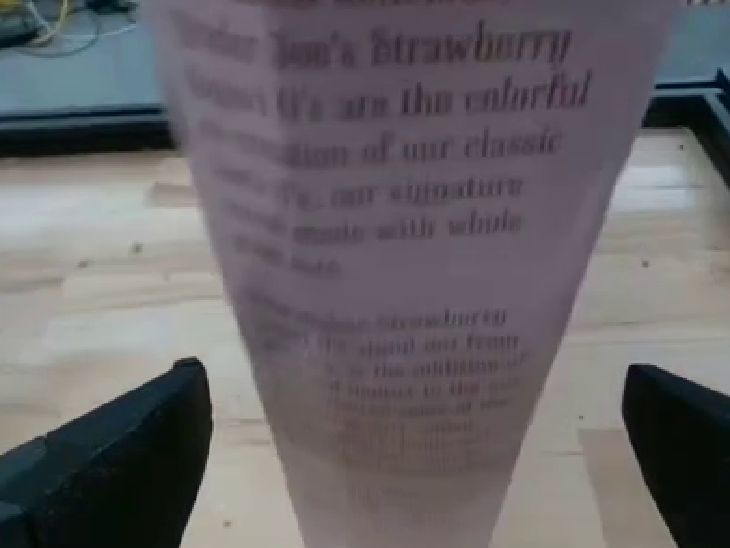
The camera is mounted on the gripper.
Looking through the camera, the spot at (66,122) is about 35.6 centimetres away.
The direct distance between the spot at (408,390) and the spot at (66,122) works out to 33.5 centimetres.
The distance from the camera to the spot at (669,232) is 29.0 centimetres.
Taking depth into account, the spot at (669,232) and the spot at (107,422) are 28.1 centimetres apart.
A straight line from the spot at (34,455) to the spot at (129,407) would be 1.6 centimetres long.
